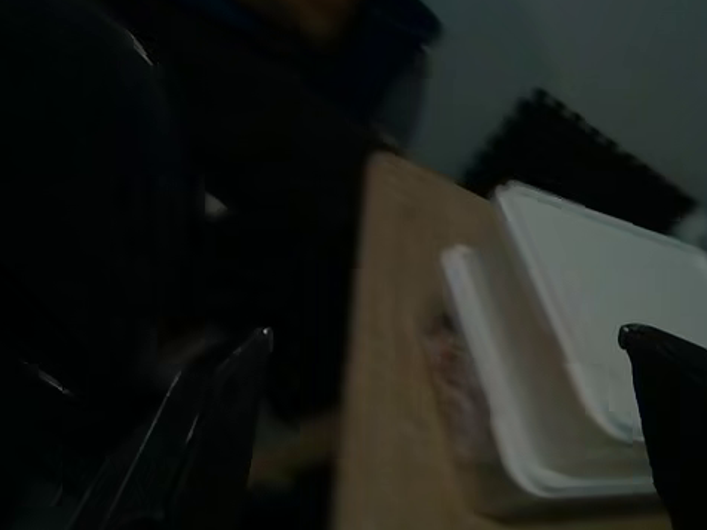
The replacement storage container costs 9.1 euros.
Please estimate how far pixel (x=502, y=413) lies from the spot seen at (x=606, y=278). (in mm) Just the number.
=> 111
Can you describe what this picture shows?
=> A dim, tilted view from a gripper shows white-rimmed plastic containers on a wooden surface, with dark shapes to the left and a dark mat-like object behind.
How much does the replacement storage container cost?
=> The replacement storage container costs 9.1 euros.
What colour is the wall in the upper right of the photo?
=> Grey
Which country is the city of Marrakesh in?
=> Morocco
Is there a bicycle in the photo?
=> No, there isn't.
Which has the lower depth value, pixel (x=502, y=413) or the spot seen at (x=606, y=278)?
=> pixel (x=502, y=413)
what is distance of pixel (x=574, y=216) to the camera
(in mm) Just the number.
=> 384
